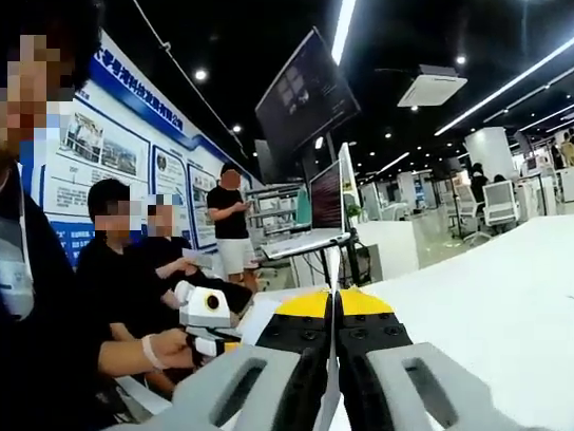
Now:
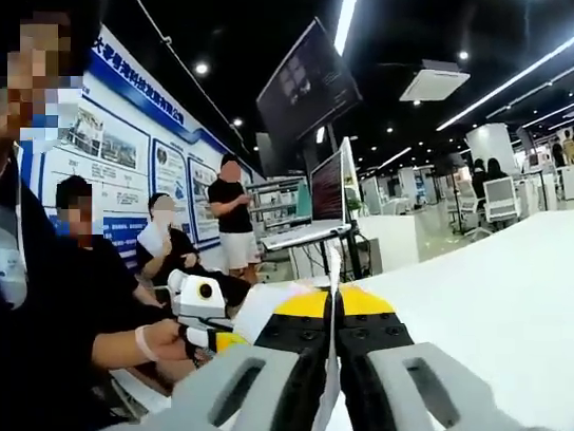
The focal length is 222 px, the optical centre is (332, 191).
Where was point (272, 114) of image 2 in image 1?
[271, 123]
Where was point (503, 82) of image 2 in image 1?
[501, 86]
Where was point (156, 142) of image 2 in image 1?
[156, 148]
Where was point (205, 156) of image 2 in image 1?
[204, 163]
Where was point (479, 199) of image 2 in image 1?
[478, 203]
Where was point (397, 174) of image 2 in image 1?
[396, 179]
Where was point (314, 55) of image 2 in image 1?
[312, 65]
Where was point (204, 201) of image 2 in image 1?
[203, 207]
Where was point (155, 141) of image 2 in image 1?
[155, 147]
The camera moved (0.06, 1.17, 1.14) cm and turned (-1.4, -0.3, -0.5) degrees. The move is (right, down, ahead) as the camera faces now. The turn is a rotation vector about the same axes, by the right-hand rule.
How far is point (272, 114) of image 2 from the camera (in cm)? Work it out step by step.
In image 1: (271, 123)
Lens distortion: small
Corrected for the turn = (271, 123) rotated by (1.4, 0.3, 0.5) degrees = (272, 117)
Parallax in y = 117 - 114 = 3 px, too small to triangulate
Depth by eye ≈ 99.3 cm
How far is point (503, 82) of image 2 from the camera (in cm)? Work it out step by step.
In image 1: (501, 86)
Lens distortion: too large to triangulate
Depth by eye ≈ 290.2 cm
